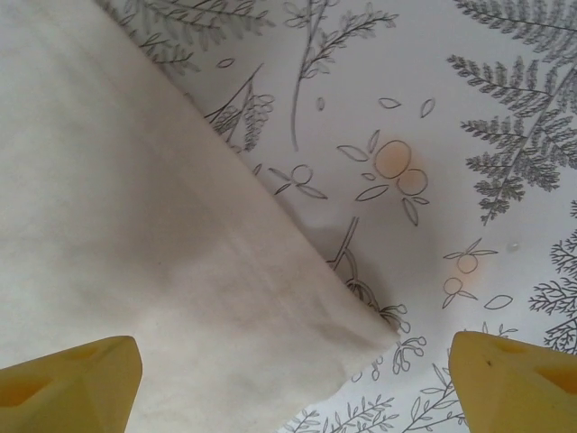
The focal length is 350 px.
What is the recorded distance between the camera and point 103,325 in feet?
0.416

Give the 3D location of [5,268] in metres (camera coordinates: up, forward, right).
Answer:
(-0.019, 0.126, -0.103)

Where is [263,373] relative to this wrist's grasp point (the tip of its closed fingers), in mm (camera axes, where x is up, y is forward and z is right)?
(-21, 32, -11)

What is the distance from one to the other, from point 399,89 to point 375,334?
0.082 m

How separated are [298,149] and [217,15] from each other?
50 millimetres

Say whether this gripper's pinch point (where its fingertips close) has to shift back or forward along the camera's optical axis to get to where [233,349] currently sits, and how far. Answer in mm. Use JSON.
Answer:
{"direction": "forward", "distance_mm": 32}

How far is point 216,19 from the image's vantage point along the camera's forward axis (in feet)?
0.371

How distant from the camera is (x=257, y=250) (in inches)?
4.76

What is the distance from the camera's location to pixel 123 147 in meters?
0.119

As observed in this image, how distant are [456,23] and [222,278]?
0.113m

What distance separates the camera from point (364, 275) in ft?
0.394

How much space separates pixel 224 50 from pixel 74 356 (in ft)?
0.317

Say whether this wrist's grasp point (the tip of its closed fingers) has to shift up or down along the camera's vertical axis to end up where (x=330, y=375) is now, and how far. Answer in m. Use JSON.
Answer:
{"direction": "down", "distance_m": 0.021}

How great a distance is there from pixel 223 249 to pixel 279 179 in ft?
0.101

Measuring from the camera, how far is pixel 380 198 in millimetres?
117

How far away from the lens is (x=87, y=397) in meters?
0.071

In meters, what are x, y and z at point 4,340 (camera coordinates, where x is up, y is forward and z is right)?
(-0.046, 0.129, -0.107)

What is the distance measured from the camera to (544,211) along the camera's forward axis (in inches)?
4.51

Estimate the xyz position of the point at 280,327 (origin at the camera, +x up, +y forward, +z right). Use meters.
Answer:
(-0.039, 0.123, -0.004)

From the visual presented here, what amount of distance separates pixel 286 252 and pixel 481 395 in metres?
0.067

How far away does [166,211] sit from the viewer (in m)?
0.121

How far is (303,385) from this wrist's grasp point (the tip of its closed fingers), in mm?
41
